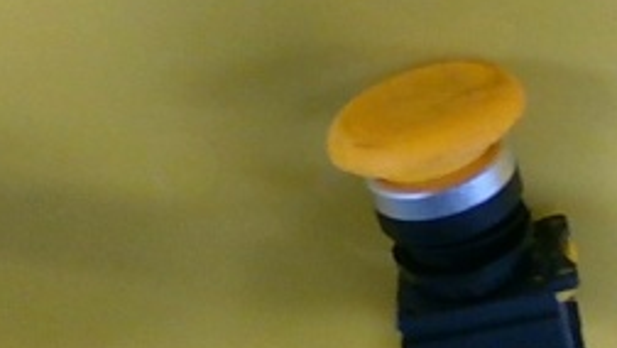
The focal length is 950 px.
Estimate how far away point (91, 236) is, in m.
0.22
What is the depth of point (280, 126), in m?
0.20
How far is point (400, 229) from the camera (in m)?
0.18
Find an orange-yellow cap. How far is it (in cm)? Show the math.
Pixel: (427, 123)
Opposite edges: (331, 124), (512, 124)
Span in pixels = 512 - 331 = 181 px
Real span ≈ 3.5 cm
Distance from the camera = focal length · real span / span in pixels = 950 · 3.5 / 181 = 18.4 cm
